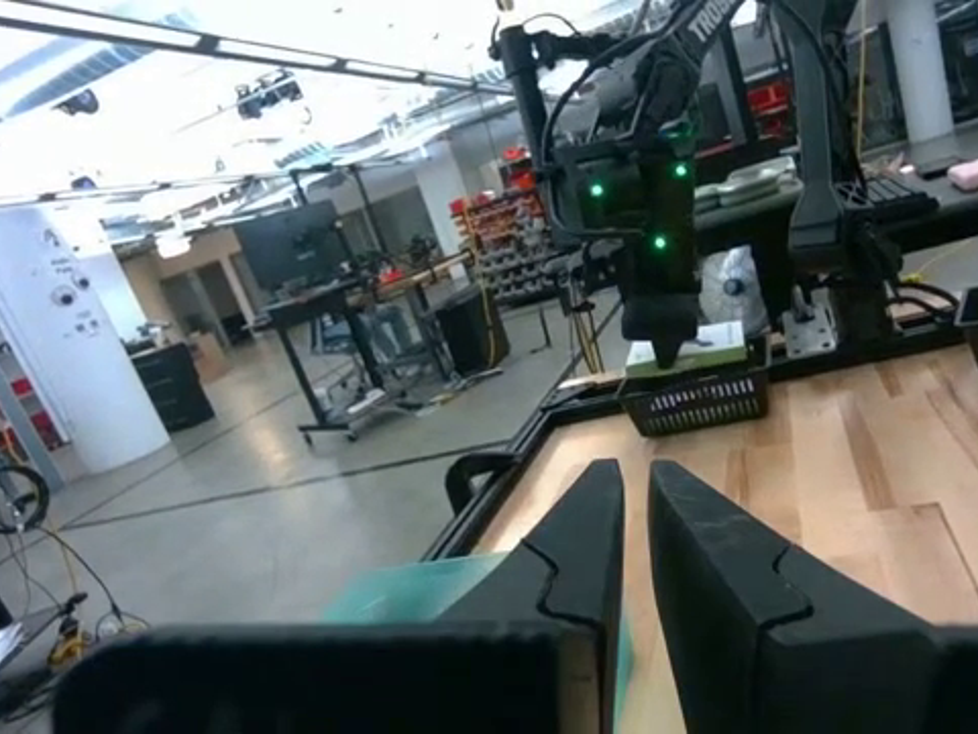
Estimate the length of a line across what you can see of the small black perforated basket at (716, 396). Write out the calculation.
Physical size ≈ 13.5 cm
Opposite edges: (629, 415), (766, 378)
Apparent size = √((766 − 629)² + (415 − 378)²) = 142 px
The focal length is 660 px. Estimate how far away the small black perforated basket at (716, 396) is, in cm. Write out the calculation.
Distance = focal length × physical size ÷ apparent size = 660 × 13.5 ÷ 142 = 62.7 cm
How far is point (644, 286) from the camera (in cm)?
55.8
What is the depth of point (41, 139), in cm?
443.0
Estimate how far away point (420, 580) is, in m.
0.414
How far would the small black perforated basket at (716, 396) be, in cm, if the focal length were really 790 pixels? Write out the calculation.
Distance = focal length × physical size ÷ apparent size = 790 × 13.5 ÷ 142 = 75.1 cm
